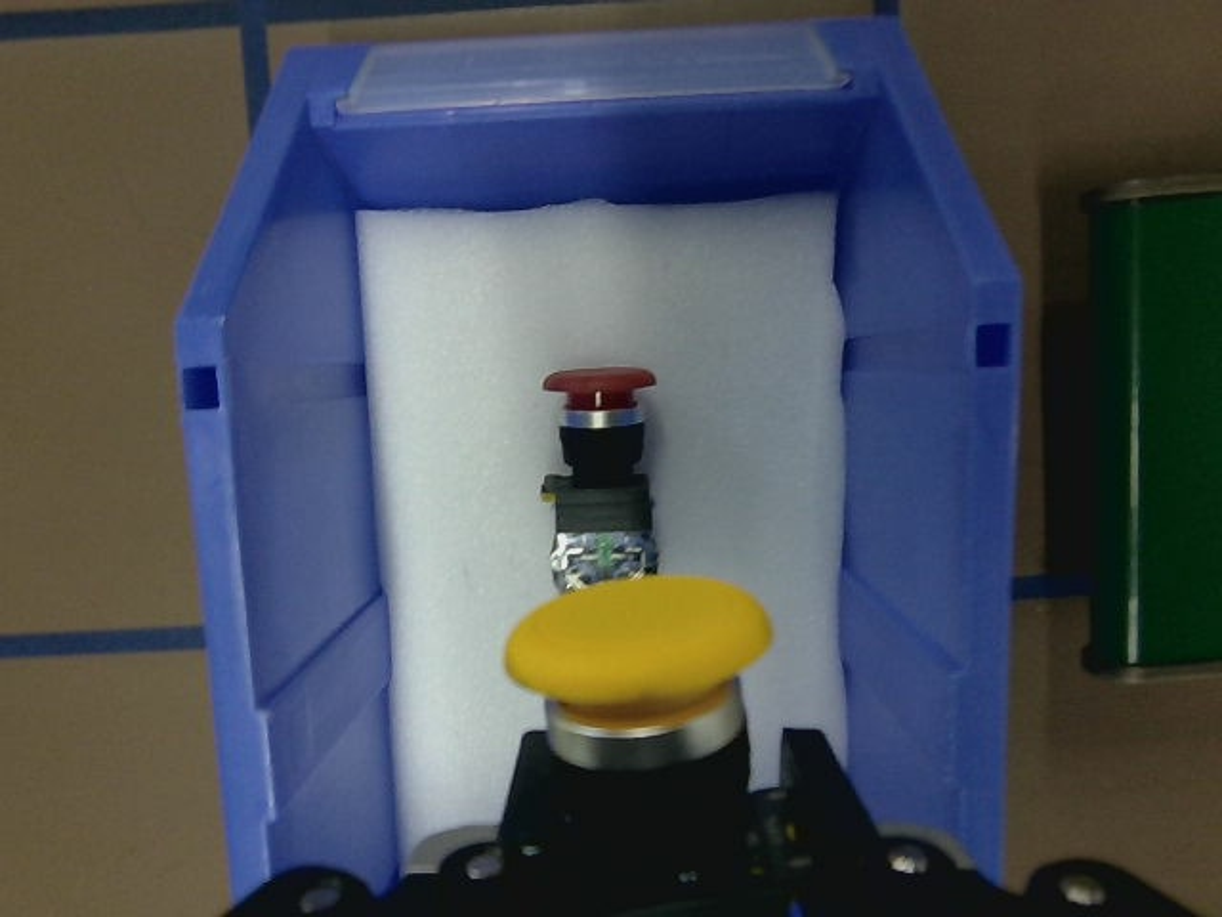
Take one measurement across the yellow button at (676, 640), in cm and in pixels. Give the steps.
Physical size ≈ 4.0 cm
Endpoints: (507, 656), (770, 632)
Apparent size = √((770 - 507)² + (656 - 632)²) = 264 px
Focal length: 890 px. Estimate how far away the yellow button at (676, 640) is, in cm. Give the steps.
Depth = focal length × physical size / apparent size = 890 × 4.0 / 264 = 13.5 cm
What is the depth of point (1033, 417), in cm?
35.0
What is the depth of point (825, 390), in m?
0.326
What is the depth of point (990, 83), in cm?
33.6
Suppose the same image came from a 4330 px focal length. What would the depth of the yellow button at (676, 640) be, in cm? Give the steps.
Depth = focal length × physical size / apparent size = 4330 × 4.0 / 264 = 65.6 cm
